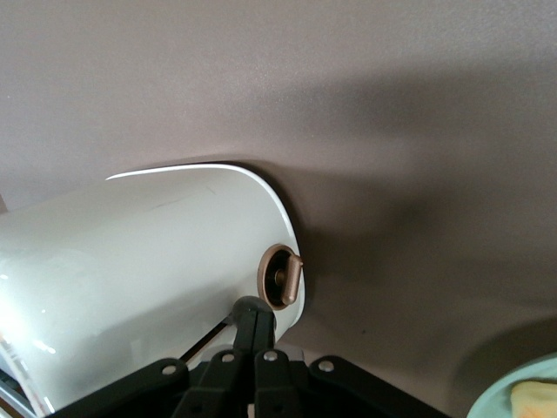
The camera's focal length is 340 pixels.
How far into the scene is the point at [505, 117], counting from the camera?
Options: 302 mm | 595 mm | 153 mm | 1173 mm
153 mm
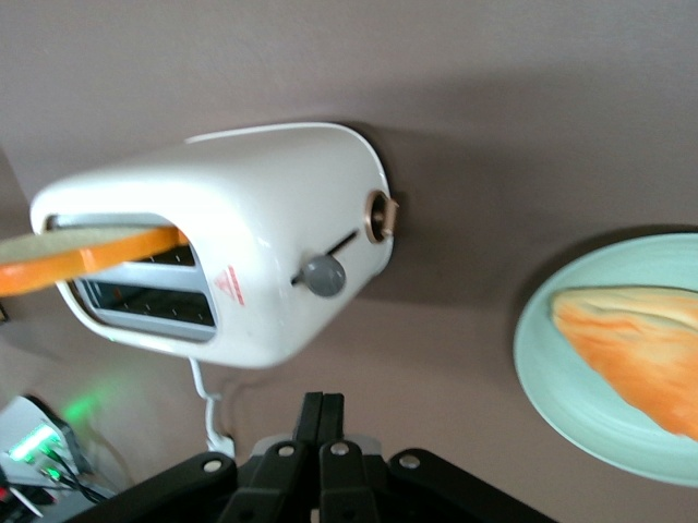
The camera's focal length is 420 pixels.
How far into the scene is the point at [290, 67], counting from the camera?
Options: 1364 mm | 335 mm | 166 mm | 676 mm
335 mm
